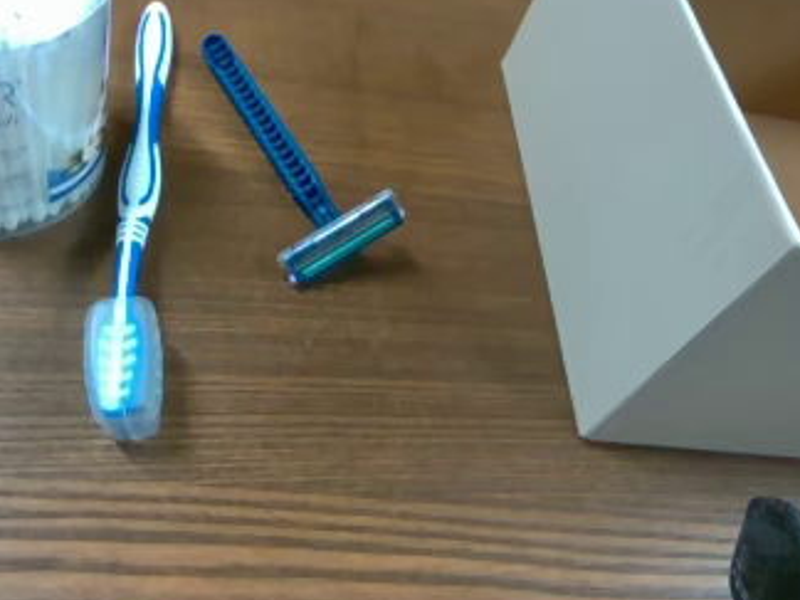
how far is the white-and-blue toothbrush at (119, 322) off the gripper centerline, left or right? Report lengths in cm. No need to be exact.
6 cm left
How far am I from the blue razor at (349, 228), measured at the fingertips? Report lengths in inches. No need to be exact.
7 in
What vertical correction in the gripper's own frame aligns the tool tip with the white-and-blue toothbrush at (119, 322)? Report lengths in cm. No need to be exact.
4 cm down
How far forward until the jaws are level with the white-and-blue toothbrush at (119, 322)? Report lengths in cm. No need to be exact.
11 cm
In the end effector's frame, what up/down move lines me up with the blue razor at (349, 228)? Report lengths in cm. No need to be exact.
4 cm down
